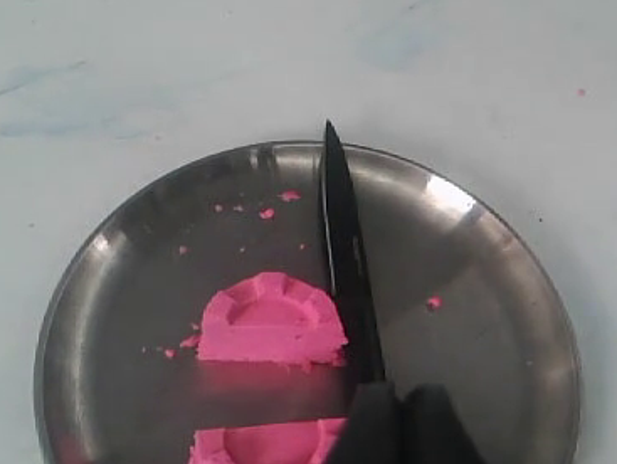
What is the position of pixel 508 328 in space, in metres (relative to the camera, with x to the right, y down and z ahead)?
(0.108, 0.052, 0.437)

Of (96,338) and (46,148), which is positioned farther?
(46,148)

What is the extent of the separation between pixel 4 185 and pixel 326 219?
0.17m

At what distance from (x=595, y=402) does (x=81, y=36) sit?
0.38 meters

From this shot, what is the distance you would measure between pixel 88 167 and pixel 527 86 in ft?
0.94

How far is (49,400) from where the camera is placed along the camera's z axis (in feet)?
1.28

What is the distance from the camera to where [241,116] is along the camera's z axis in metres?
0.51

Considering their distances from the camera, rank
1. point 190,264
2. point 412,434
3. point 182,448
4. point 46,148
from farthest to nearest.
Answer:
point 46,148, point 190,264, point 182,448, point 412,434

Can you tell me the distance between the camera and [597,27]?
23.48 inches

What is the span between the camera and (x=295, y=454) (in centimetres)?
35.6

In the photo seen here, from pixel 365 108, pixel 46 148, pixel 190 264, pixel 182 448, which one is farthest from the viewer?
pixel 365 108

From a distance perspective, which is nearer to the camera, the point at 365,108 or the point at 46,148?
the point at 46,148

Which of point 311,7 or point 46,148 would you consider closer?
point 46,148

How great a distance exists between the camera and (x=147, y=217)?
45.2 centimetres

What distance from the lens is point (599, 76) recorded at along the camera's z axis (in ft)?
1.86

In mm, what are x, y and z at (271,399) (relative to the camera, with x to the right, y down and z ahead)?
(-18, 81, 405)

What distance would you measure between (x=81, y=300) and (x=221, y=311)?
0.08 metres

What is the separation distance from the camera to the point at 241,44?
551 mm

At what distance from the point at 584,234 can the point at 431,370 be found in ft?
0.45

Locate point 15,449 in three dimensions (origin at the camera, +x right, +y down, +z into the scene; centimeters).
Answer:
(-12.8, 9.6, 38.5)

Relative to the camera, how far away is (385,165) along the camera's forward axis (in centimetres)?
48.2

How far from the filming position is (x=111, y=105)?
50.9 centimetres

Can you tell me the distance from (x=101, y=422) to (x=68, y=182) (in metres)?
0.14
